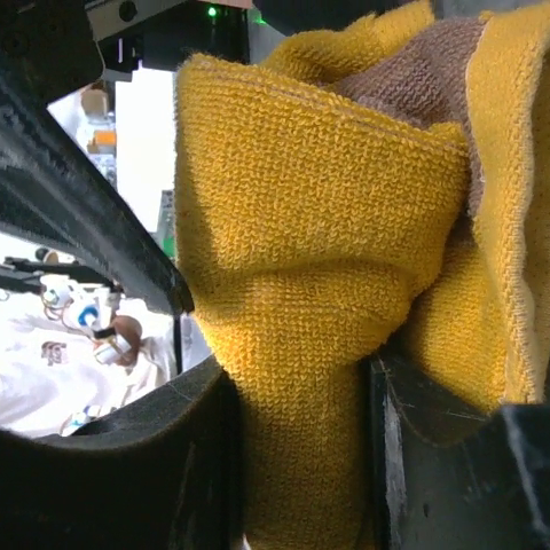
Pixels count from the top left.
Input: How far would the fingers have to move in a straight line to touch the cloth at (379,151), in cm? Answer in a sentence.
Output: The Euclidean distance from the gripper fingertips to the cloth at (379,151) is 6.9 centimetres.
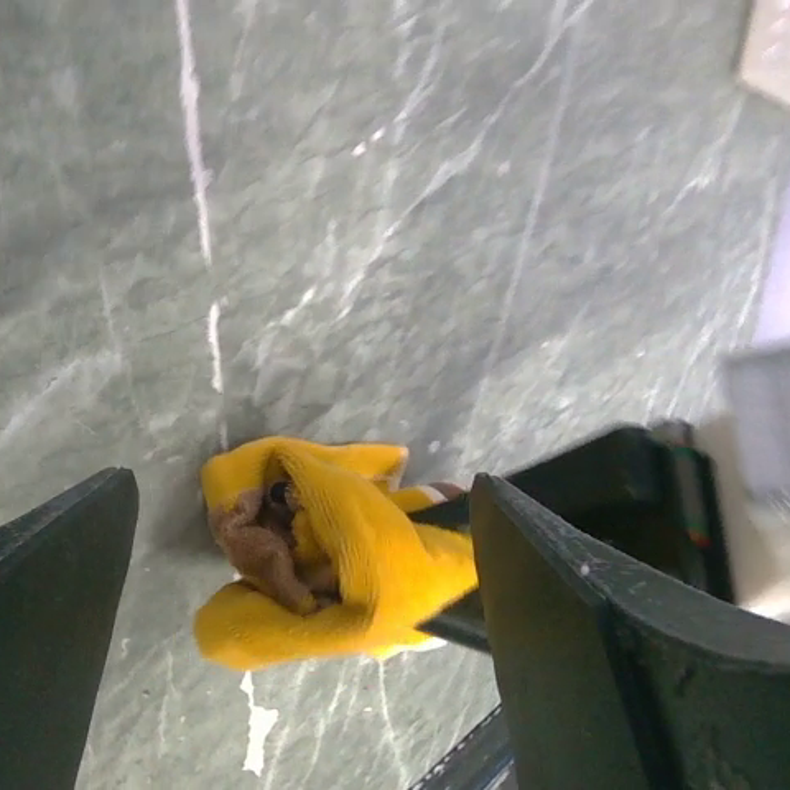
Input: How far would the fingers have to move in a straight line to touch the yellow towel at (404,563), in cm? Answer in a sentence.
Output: The Euclidean distance from the gripper fingertips to the yellow towel at (404,563) is 7.4 centimetres.
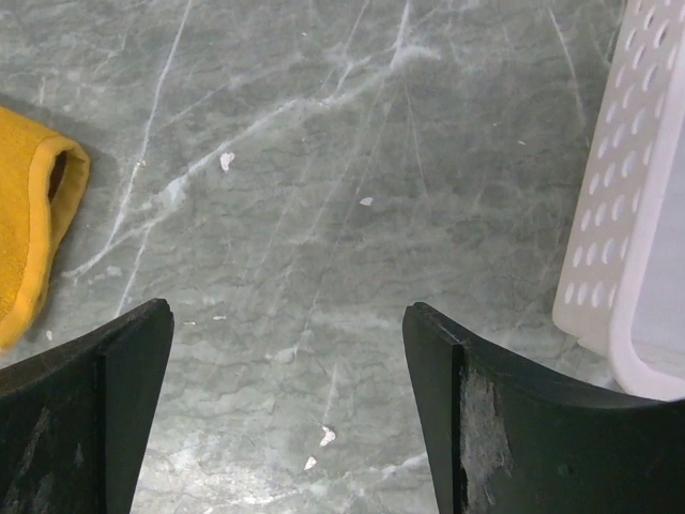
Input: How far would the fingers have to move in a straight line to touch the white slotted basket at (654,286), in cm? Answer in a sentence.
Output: The Euclidean distance from the gripper fingertips to the white slotted basket at (654,286) is 16.0 centimetres.
